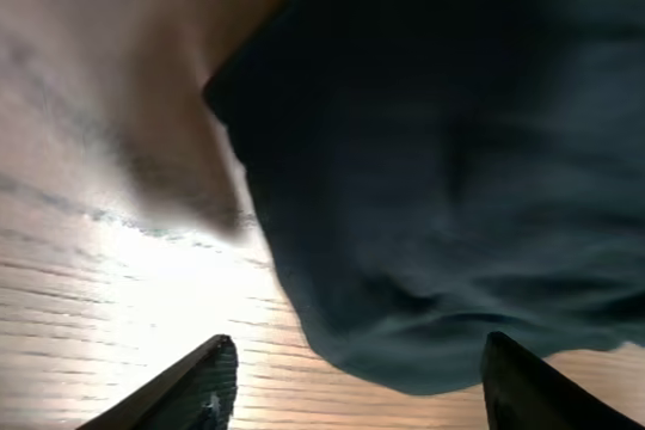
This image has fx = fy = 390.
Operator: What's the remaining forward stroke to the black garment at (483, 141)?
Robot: 1.7 in
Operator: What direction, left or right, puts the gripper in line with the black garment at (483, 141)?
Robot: right
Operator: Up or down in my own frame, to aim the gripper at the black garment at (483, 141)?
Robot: up
